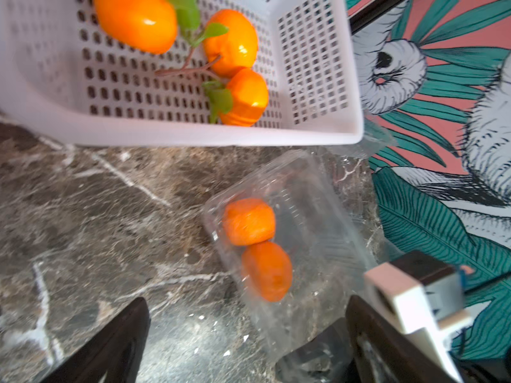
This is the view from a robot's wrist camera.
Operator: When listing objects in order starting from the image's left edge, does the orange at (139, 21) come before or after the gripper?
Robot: Before
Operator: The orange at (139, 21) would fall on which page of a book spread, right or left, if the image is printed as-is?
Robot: Left
